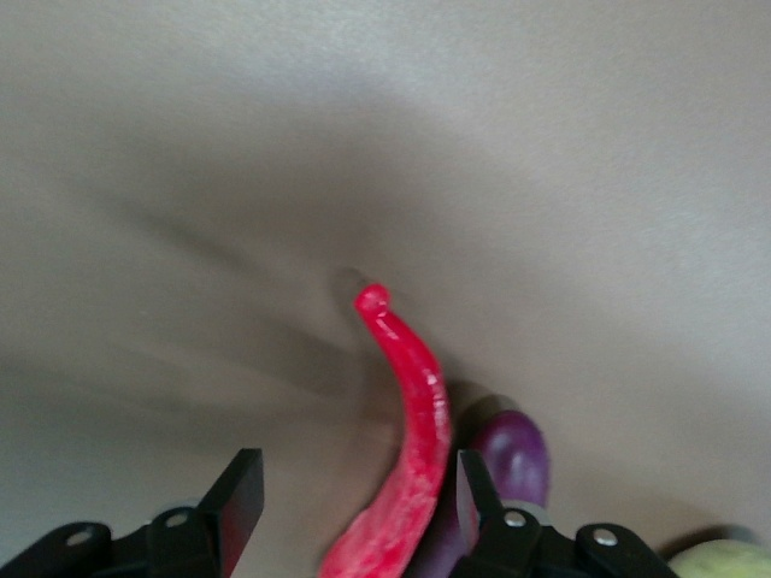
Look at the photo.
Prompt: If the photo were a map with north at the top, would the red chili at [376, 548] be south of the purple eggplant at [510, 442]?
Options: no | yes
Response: yes

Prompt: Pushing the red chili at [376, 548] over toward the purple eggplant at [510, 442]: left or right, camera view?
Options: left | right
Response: right

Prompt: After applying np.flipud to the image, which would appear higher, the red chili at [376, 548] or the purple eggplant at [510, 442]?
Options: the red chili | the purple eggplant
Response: the red chili

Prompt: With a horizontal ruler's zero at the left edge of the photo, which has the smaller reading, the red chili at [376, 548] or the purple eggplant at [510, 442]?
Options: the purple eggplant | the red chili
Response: the red chili

